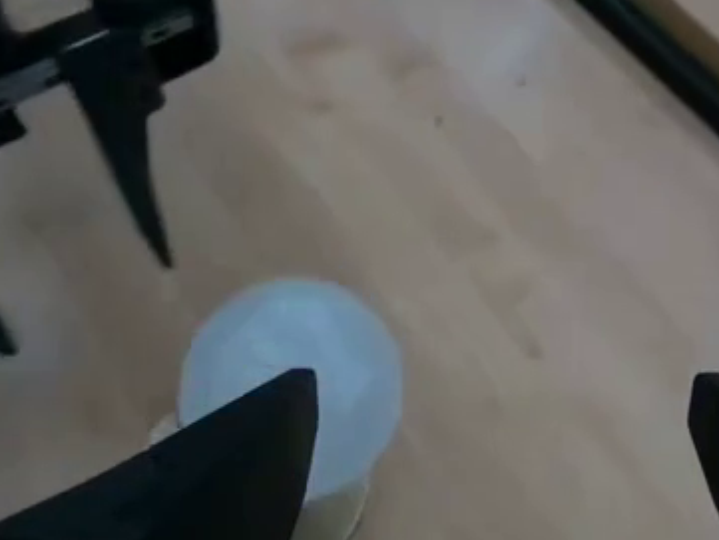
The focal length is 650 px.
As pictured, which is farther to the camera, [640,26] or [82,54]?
[640,26]

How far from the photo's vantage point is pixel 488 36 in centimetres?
44.2

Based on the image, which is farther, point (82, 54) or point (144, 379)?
point (144, 379)

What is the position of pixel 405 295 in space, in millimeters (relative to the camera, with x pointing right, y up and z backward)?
(25, -14, -344)

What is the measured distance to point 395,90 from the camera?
1.358 ft

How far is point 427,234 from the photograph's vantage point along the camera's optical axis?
36.4cm

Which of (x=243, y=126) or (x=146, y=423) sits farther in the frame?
(x=243, y=126)

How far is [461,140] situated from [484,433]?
18.1cm

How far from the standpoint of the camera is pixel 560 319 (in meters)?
0.340

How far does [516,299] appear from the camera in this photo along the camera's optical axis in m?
0.346

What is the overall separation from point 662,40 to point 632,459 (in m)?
0.296

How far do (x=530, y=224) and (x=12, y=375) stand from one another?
0.274 meters

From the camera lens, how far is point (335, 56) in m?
0.425

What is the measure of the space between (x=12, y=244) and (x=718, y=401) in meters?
0.346

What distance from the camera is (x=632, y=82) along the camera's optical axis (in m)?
0.429

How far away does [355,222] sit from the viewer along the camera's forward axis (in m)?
0.366

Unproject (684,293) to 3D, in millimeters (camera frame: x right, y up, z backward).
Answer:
(185, -13, -350)
